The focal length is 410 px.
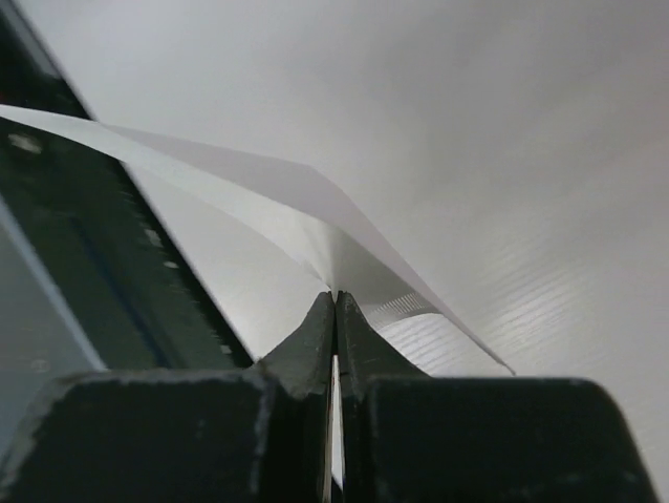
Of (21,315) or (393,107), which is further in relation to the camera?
(21,315)

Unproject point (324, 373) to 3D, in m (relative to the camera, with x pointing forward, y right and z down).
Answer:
(0.079, -0.002, 0.023)

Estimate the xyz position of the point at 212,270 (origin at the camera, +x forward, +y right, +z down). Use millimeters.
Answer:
(301, -89, 14)

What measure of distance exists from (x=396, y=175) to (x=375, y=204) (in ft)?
0.07

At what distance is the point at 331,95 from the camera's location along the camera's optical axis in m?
0.25

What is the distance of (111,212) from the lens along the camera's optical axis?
0.32 m

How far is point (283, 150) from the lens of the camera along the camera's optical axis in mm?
267

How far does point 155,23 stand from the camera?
0.921 feet

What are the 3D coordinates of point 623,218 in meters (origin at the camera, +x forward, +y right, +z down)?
(0.213, 0.153, -0.017)

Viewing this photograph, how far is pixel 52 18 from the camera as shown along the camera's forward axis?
1.008 ft

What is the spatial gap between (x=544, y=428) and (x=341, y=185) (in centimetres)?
23.4

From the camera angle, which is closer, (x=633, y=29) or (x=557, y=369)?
(x=633, y=29)

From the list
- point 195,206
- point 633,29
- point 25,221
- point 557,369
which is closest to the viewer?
point 633,29

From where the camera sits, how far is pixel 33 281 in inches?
14.15

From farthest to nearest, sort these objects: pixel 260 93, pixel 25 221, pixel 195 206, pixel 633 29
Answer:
pixel 25 221
pixel 195 206
pixel 260 93
pixel 633 29

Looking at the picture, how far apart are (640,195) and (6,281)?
1.596 ft

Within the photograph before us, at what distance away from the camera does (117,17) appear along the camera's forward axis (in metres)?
0.29

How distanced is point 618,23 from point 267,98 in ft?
0.64

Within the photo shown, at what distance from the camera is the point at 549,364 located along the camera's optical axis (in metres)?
0.24

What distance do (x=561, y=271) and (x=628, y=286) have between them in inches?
1.34

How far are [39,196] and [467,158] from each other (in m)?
0.34

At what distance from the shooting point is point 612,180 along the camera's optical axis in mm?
211

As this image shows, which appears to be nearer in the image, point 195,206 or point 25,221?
point 195,206
